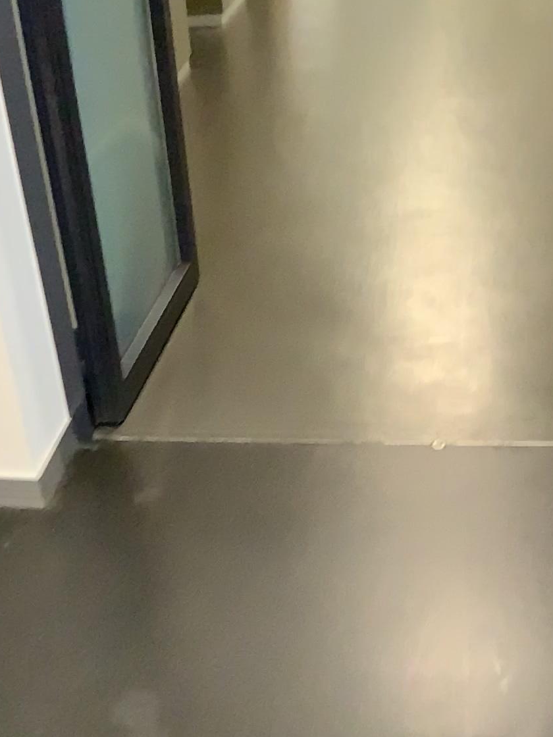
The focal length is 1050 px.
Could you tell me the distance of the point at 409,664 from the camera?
191 centimetres

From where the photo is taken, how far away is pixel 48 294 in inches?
97.2

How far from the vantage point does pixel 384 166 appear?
14.2 ft

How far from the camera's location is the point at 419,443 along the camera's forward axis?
2559 millimetres

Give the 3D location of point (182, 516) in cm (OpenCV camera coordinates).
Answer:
(-21, 33, 237)

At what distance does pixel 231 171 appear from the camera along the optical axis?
14.4 feet

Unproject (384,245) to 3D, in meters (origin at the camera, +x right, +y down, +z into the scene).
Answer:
(0.37, -0.42, 3.62)

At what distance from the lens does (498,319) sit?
3087 millimetres

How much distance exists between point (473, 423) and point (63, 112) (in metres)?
1.21

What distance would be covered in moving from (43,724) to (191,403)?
1.10 meters

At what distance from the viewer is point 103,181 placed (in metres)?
3.00

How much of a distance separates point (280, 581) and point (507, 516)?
1.73 feet

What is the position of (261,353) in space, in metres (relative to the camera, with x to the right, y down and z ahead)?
(-0.04, -0.04, 3.00)

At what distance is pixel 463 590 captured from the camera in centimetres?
208

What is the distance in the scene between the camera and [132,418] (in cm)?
276
